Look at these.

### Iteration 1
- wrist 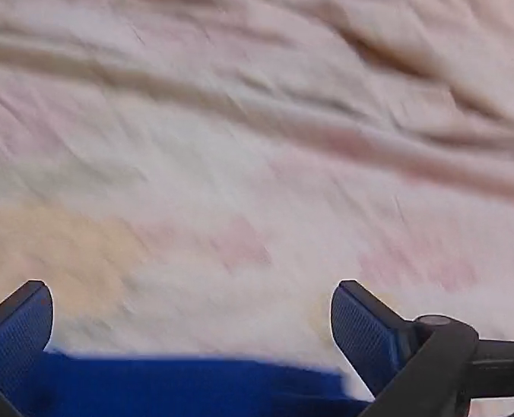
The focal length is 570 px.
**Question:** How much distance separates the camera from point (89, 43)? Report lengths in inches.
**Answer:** 14.5 inches

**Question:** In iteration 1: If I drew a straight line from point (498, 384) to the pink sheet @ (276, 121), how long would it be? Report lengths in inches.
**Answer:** 9.5 inches

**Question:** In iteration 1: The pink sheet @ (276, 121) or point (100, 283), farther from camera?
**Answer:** The pink sheet @ (276, 121)


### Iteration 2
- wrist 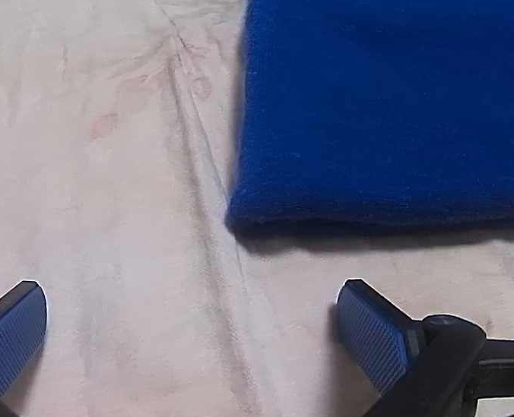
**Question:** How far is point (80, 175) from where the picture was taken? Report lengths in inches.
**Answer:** 8.0 inches

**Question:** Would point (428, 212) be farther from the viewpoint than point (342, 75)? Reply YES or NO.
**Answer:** NO

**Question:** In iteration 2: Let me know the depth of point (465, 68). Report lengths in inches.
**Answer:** 7.8 inches

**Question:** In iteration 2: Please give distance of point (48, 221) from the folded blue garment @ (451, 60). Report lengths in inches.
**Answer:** 6.2 inches

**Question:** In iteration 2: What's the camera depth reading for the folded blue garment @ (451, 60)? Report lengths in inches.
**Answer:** 7.9 inches

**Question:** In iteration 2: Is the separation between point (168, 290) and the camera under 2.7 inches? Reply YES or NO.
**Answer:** NO

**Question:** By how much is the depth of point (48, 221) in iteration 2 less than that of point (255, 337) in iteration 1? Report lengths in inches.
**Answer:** 2.0 inches

